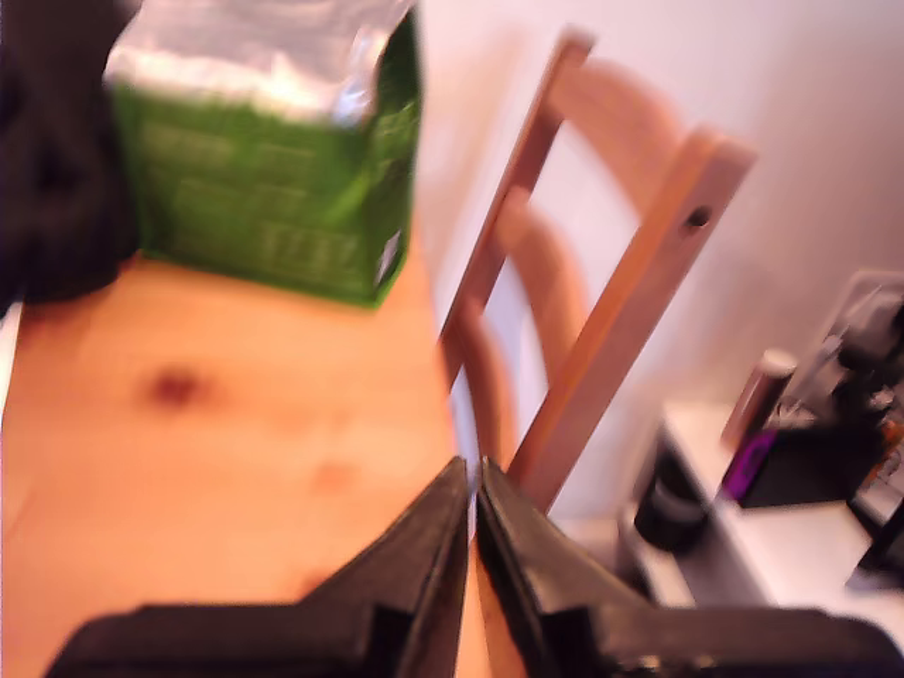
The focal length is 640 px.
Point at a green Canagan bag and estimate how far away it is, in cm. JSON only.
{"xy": [270, 156], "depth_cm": 40.4}
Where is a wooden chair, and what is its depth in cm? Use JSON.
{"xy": [644, 287], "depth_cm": 37.6}
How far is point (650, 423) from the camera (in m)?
1.04
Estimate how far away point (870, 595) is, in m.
0.81
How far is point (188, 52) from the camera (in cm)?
39.4
